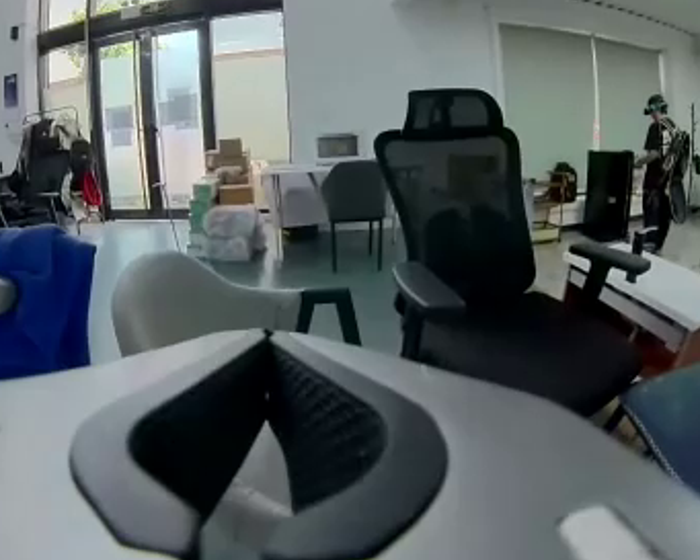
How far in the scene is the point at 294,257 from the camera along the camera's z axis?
245.5cm

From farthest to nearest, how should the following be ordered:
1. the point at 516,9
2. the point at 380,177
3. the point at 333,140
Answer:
1. the point at 516,9
2. the point at 333,140
3. the point at 380,177

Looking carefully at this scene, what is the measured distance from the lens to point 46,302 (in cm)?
14.9

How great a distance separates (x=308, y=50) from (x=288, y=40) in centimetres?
24.0

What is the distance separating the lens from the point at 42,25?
1.742 metres

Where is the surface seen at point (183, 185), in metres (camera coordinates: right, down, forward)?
(-1.868, -1.008, 3.044)

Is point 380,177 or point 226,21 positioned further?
point 226,21

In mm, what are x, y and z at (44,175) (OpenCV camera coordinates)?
(-2485, -701, 1657)

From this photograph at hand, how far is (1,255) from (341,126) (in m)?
3.070

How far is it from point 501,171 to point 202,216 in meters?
2.012

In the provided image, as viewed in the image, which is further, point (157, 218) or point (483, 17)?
point (157, 218)

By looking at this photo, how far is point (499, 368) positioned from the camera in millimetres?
701

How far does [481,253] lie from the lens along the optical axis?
0.976 metres

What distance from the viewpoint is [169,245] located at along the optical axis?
253.3cm

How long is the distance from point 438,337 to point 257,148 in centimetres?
290.8

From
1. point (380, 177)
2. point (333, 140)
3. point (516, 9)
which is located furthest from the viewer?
point (516, 9)

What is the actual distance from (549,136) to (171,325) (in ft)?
13.325

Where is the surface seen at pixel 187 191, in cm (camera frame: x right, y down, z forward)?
(-182.5, -94.2, 308.1)

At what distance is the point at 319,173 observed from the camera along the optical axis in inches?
80.46

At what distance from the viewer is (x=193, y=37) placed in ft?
7.617

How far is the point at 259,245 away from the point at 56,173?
1.866m

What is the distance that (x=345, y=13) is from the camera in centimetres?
230.7
